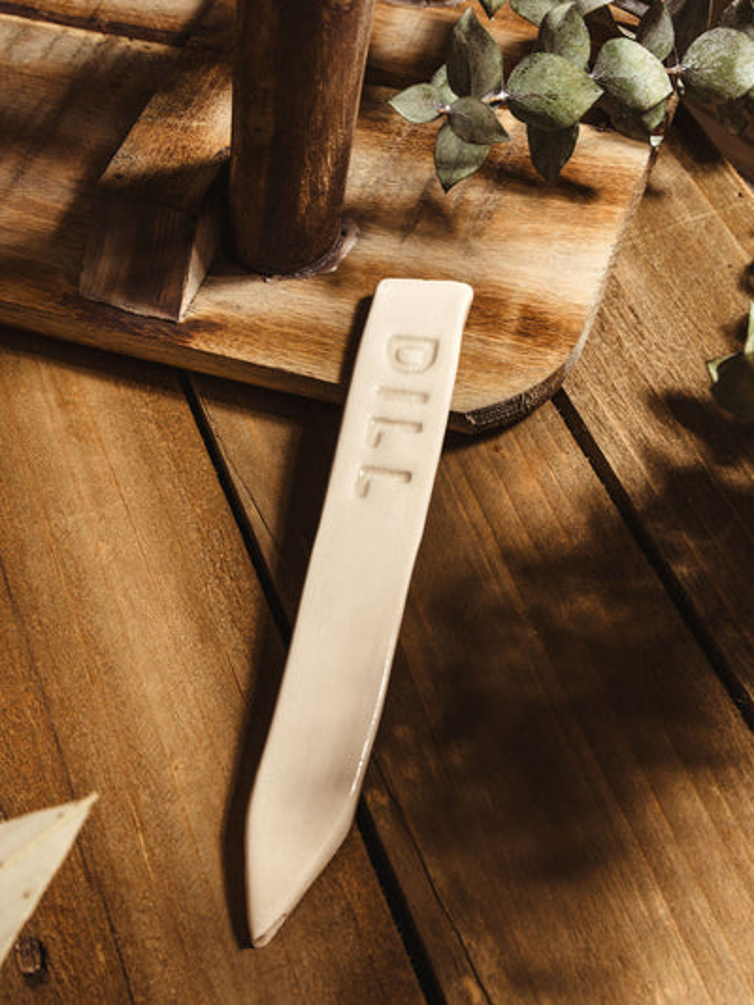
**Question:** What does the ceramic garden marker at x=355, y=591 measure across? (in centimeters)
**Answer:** 2.0

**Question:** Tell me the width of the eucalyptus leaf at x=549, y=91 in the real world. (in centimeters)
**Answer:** 2.0

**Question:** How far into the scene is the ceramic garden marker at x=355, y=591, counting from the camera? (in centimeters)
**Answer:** 30.7

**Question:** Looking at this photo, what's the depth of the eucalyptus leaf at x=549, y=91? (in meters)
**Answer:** 0.339

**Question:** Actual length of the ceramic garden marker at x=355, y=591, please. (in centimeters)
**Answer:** 13.8

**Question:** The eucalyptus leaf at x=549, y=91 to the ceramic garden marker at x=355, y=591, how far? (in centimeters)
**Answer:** 12.3

